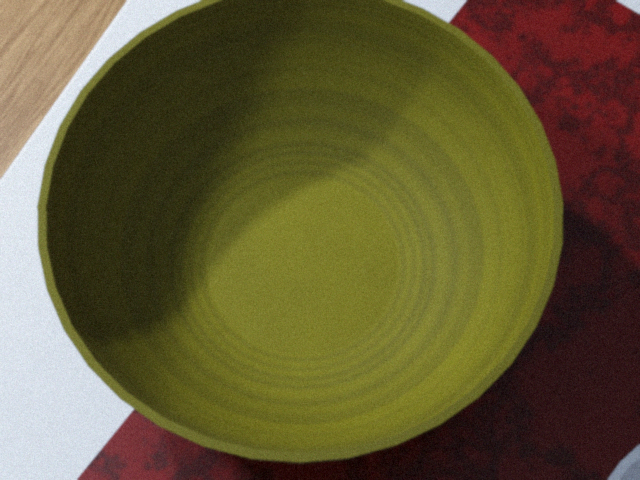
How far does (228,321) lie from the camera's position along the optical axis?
50.3 cm

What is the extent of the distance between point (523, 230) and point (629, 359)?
0.211ft

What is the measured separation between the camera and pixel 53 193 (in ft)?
1.540

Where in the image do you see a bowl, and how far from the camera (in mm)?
(300, 224), 518 mm

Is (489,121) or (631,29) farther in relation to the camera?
(631,29)

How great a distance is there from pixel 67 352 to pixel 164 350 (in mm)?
40

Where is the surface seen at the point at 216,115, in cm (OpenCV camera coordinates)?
(-3.9, -4.7, 52.1)

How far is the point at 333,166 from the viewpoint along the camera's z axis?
1.727 feet

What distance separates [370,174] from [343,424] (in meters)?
0.104

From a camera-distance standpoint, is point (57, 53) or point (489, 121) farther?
point (57, 53)

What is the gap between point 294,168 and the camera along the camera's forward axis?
1.728ft

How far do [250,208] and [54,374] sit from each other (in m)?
0.094

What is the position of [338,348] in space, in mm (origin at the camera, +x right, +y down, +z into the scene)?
(7, 39, 499)

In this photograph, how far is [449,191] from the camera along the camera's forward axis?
0.512m

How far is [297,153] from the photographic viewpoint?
1.732 ft

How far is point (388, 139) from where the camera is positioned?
52.3cm

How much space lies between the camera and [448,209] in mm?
511

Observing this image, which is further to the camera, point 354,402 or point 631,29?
point 631,29
